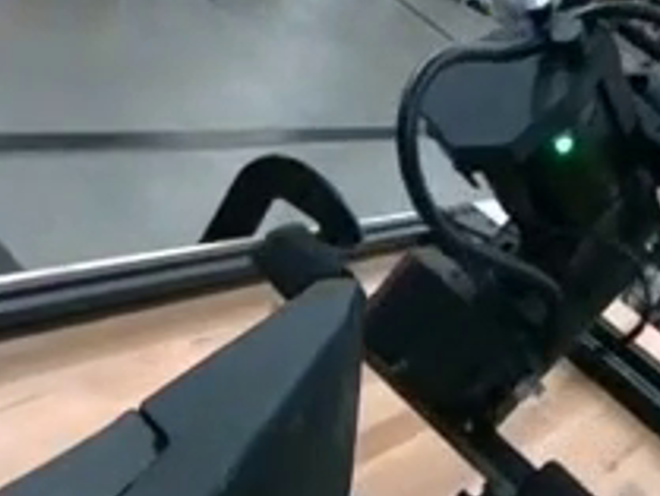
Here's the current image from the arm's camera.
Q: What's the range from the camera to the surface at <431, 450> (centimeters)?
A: roughly 60.8cm
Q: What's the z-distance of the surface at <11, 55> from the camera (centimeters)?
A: roughly 295.8cm
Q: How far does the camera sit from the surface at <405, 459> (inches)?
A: roughly 23.1in
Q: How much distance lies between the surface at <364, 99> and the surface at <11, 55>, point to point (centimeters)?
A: roughly 149.9cm
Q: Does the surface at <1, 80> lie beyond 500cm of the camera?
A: no
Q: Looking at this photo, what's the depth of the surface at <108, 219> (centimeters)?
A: roughly 248.4cm
